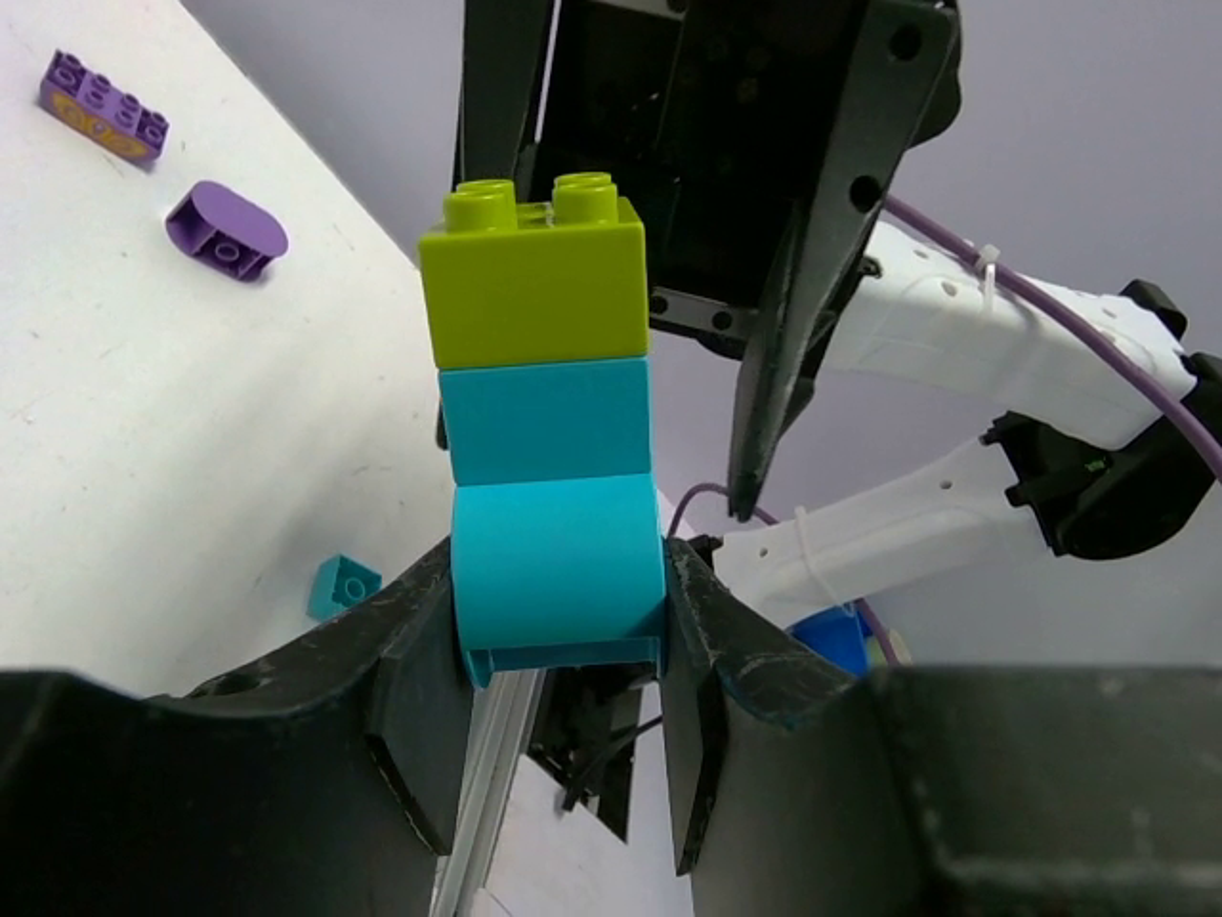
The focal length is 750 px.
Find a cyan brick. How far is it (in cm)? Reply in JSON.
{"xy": [545, 421], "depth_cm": 11.7}
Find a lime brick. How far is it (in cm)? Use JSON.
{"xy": [527, 281], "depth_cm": 10.7}
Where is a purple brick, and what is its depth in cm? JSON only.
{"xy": [73, 94], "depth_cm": 41.5}
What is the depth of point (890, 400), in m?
0.75
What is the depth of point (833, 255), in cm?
17.1
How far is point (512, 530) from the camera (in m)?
0.12
